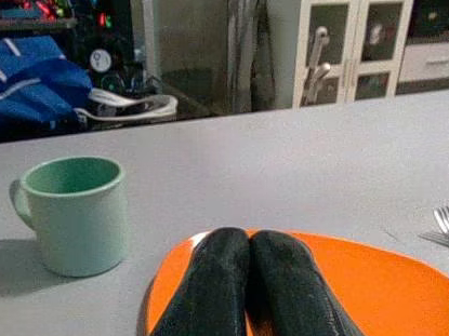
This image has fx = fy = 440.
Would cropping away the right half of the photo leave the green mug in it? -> yes
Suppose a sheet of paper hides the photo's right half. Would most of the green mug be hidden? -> no
